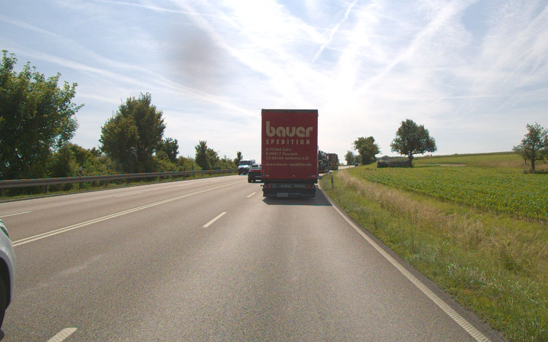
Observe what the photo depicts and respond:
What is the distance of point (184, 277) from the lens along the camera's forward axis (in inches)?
274

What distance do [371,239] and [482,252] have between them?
2.22m

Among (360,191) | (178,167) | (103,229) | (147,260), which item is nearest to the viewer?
(147,260)

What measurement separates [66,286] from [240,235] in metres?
4.97

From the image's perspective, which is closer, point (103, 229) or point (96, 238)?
point (96, 238)

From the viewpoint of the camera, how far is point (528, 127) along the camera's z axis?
226 feet

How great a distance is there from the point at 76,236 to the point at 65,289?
15.6ft

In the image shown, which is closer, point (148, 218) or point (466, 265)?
point (466, 265)

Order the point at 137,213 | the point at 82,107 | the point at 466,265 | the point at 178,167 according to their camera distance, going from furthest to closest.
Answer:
the point at 178,167 > the point at 82,107 > the point at 137,213 > the point at 466,265

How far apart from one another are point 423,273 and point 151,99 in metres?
47.2

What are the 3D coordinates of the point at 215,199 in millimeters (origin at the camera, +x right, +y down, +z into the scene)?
(-2584, 1216, 22614)

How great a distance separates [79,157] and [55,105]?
26.2 feet

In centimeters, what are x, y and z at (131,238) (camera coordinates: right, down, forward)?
(-298, 135, 1069)

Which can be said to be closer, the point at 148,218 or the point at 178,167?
the point at 148,218

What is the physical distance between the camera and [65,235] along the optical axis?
1118 centimetres

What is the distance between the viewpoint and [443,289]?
634cm

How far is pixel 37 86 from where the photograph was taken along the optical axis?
27481 mm

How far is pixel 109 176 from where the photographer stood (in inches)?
1350

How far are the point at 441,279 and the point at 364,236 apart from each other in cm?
426

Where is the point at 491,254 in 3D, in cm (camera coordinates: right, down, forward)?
(425, 155, 982)

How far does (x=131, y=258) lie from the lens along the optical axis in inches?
333

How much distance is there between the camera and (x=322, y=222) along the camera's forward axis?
13.7 meters

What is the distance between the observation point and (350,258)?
27.8 feet
